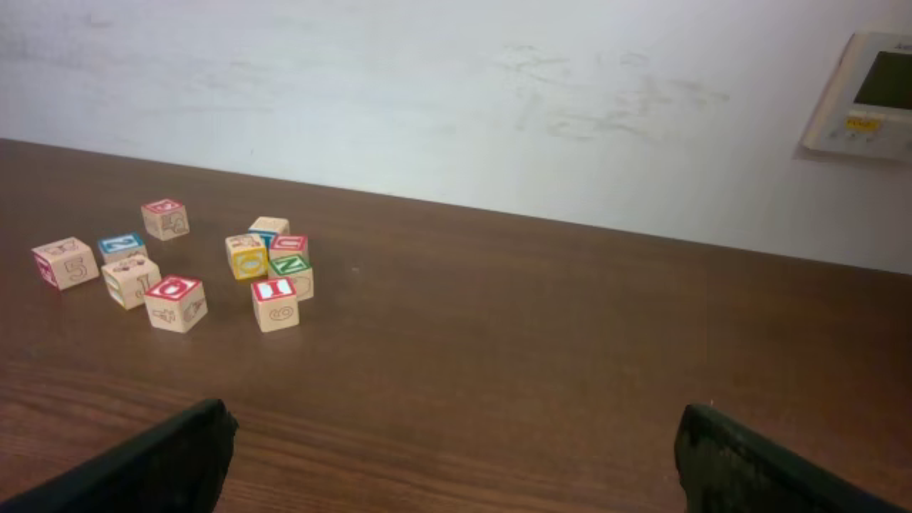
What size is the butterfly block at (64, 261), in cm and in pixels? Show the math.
True size ≈ 3.9 cm
Edge pixels: (58, 241), (73, 284)
Size in the image = √((73 − 58)² + (284 − 241)²) = 46 px
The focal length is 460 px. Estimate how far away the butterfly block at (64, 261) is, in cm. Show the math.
Distance from the camera = focal length × true size ÷ size in the image = 460 × 3.9 ÷ 46 = 39.0 cm
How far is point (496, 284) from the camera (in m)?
0.468
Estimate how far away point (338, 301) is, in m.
0.414
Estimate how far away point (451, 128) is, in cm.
58.5
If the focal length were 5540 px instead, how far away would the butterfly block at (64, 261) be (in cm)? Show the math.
Distance from the camera = focal length × true size ÷ size in the image = 5540 × 3.9 ÷ 46 = 469.7 cm
